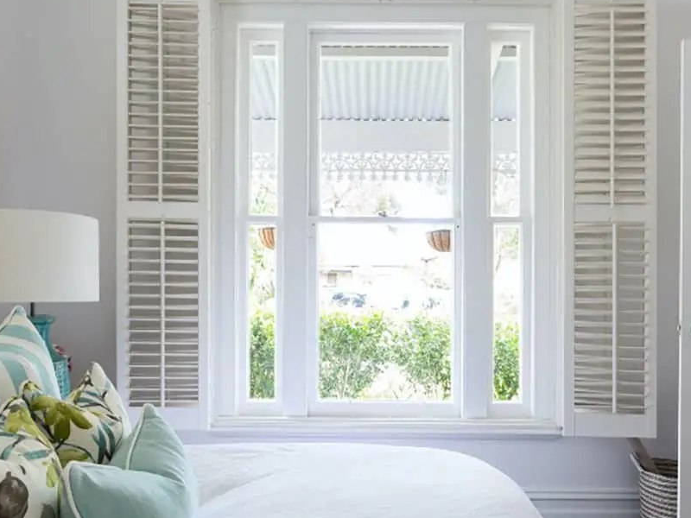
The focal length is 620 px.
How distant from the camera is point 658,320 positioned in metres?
2.67

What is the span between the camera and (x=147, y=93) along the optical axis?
2599mm

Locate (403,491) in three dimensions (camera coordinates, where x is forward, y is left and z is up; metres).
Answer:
(1.28, -0.12, -0.49)

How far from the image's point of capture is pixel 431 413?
272 cm

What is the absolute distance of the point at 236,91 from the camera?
279 cm

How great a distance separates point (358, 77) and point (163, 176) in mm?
976

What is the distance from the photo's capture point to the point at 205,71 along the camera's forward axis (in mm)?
2596

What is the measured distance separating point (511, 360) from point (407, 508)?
1678mm

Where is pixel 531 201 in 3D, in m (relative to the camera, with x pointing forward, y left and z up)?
(2.75, -0.82, 0.25)

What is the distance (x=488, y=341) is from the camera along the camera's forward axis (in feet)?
8.81

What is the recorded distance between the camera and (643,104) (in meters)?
2.53

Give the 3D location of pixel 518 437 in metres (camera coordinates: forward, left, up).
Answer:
(2.61, -0.75, -0.77)

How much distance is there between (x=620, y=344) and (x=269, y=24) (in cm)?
201

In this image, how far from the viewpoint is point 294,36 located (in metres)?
2.77

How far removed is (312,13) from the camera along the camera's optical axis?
276 centimetres

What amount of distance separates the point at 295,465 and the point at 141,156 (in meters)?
1.61

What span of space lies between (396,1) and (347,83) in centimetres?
39

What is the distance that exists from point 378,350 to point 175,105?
53.0 inches
